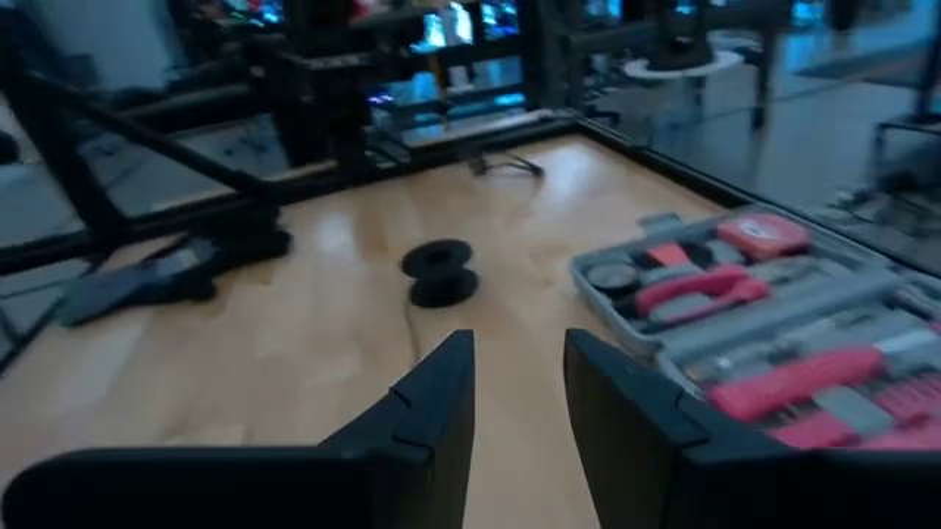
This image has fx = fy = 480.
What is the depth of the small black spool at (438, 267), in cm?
45.1
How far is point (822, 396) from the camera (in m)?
0.252
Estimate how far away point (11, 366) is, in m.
0.443
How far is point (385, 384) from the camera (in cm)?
34.7
